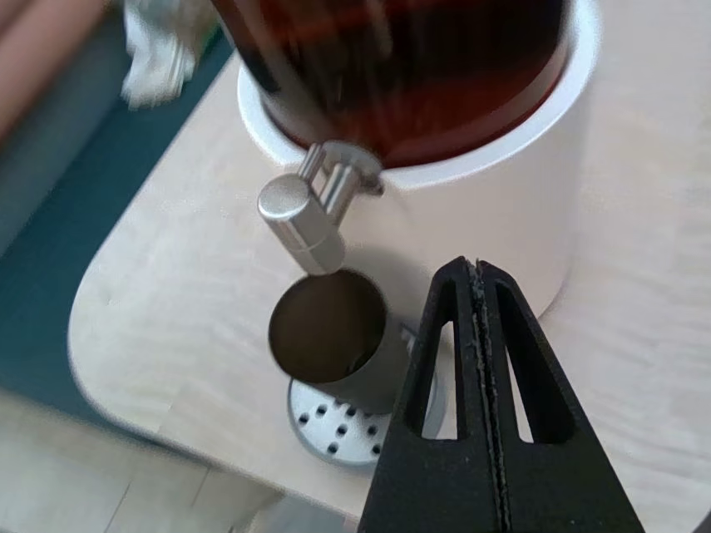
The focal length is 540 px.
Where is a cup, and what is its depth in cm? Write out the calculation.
Pixel: (340, 350)
Opposite edges: (318, 389), (369, 281)
Apparent size = √((369 - 318)² + (389 - 281)²) = 119 px
True size ≈ 6.8 cm
Depth = focal length · true size / apparent size = 540 · 6.8 / 119 = 30.9 cm
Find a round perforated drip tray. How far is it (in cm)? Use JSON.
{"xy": [340, 431], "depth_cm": 40.3}
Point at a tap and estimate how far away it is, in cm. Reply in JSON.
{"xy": [303, 213], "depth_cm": 22.1}
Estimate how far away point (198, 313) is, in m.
0.53
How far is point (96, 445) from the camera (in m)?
1.36
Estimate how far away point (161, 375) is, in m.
0.51
